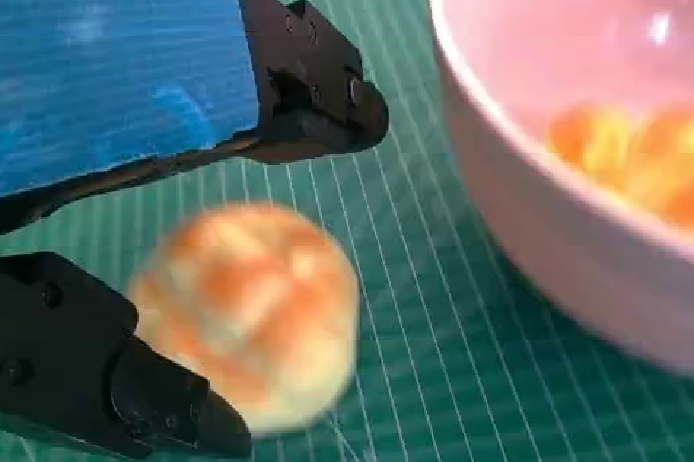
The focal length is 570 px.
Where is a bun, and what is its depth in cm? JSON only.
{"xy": [247, 309], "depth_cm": 15.9}
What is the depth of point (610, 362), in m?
0.183
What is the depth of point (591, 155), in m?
0.157
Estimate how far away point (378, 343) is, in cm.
20.1
